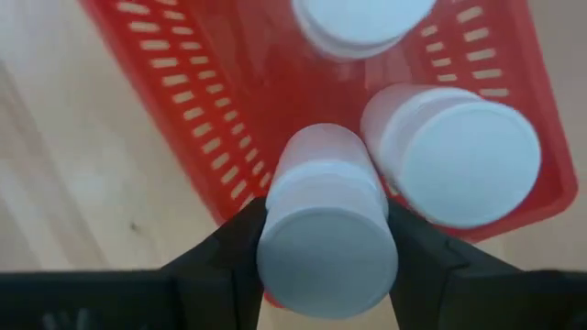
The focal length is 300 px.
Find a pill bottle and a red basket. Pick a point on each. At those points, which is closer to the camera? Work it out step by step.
Pill bottle: pixel (327, 240), depth: about 6.8 cm
Red basket: pixel (193, 102), depth: about 11.3 cm
Comparison: 6.8 < 11.3
Closer: pill bottle
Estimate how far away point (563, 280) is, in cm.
3.5
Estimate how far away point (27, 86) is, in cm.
15.4
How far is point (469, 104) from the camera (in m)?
0.071
